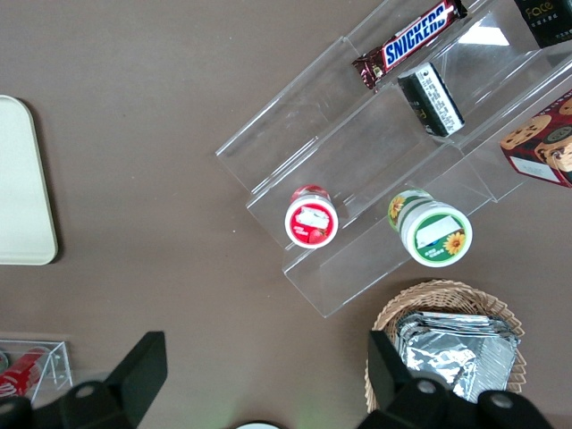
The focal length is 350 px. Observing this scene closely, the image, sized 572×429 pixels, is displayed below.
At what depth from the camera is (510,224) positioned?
51.6 centimetres

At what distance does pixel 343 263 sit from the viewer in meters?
0.54

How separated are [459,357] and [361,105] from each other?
39.4 centimetres

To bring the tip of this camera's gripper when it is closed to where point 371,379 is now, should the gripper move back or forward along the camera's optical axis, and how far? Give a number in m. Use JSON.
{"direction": "back", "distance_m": 0.023}

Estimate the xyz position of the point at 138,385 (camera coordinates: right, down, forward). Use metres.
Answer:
(-0.051, 0.057, 0.114)

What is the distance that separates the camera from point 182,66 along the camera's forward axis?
479 mm

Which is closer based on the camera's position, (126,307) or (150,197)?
(150,197)

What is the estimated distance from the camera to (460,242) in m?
0.29

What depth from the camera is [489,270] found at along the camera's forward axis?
0.54 m

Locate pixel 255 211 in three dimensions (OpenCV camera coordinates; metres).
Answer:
(-0.054, -0.006, 0.530)

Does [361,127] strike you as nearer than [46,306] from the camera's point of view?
Yes

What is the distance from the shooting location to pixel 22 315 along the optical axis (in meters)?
0.60

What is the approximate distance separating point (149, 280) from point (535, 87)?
579 millimetres

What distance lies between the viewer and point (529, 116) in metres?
0.34

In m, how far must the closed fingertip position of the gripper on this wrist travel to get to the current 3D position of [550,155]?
0.27

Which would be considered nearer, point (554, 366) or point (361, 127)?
point (361, 127)

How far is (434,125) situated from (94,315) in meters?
0.61

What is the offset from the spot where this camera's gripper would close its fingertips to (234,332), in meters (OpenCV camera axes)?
(-0.086, 0.148, 0.437)

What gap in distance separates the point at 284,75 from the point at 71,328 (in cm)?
56.4

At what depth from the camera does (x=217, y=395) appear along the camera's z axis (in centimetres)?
63.1

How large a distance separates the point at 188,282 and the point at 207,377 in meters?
0.19

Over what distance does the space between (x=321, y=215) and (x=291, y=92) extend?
0.22 metres

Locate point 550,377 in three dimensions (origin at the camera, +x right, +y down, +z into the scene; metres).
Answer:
(0.447, 0.279, 0.585)

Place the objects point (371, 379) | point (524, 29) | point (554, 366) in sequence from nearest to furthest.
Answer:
point (371, 379) → point (524, 29) → point (554, 366)

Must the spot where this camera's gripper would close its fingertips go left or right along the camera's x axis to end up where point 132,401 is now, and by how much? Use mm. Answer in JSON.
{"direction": "left", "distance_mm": 41}

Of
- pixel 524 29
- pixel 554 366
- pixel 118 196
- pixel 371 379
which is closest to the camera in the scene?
pixel 371 379

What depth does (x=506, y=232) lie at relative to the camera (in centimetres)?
52.0
